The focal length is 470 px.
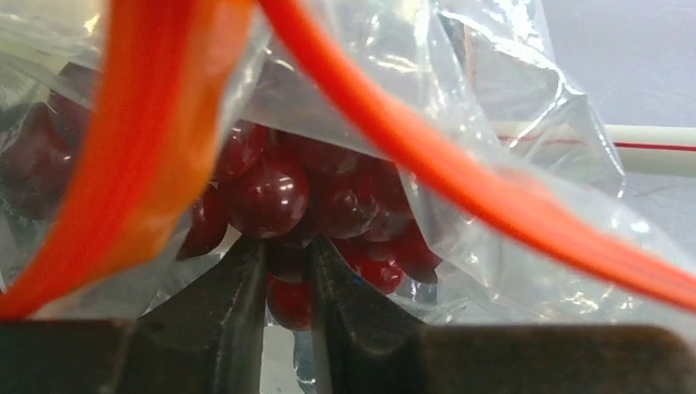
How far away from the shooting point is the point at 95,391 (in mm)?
30

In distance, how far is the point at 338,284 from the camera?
10.0 centimetres

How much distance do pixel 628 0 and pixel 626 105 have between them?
0.354 ft

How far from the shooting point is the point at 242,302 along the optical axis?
9.0cm

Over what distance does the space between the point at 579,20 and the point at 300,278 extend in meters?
0.524

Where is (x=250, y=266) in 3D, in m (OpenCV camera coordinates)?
(-0.023, 0.016, 0.109)

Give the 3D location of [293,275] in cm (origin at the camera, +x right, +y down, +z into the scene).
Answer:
(-1.7, 2.4, 14.4)

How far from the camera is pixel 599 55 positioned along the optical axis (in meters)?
0.536

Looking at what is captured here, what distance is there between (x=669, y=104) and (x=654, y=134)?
31.4 cm

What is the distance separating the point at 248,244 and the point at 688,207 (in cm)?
54.1

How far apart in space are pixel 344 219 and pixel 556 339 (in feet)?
0.326

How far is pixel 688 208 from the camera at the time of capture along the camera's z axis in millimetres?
520

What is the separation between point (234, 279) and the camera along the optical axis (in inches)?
3.91

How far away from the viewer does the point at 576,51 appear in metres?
0.545

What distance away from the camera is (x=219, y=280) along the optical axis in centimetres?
9.9

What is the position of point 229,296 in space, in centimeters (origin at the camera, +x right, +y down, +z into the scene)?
(-2.3, 1.9, 9.1)

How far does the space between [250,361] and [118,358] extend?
6.1cm

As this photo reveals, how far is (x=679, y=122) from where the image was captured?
51.3cm
